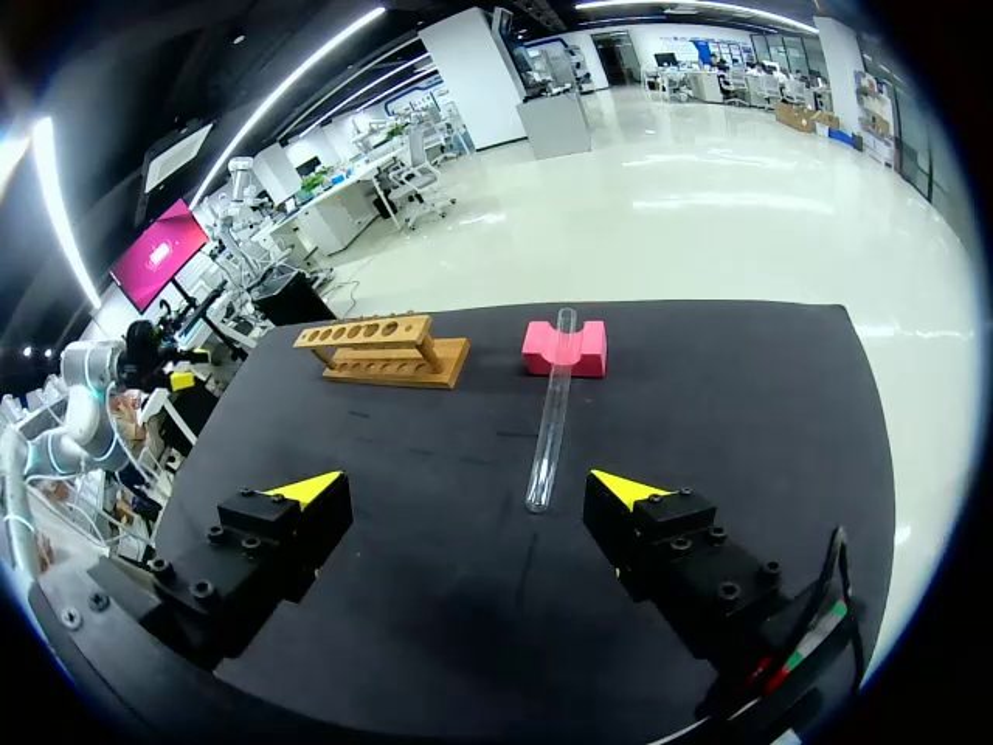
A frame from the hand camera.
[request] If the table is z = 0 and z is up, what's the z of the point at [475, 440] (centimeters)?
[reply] It's 0.0 cm up.
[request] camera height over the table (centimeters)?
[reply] The camera is at 26.9 cm.
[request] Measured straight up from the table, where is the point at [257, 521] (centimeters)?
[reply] It's 22.2 cm up.
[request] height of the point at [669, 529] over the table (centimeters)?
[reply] It's 18.5 cm up.
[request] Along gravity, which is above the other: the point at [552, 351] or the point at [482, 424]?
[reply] It's the point at [552, 351].
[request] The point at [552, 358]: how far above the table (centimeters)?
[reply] Its height is 2.2 cm.
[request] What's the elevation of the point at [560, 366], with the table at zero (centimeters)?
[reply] Its height is 1.7 cm.
